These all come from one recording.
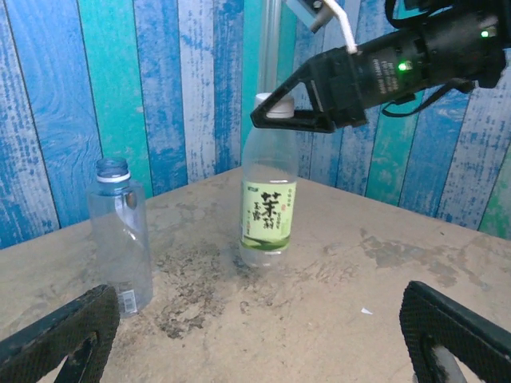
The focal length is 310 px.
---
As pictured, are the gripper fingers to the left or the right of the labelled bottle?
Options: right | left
right
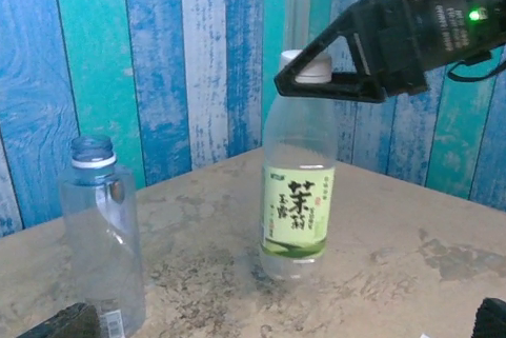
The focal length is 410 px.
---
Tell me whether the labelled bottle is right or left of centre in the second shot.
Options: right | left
left
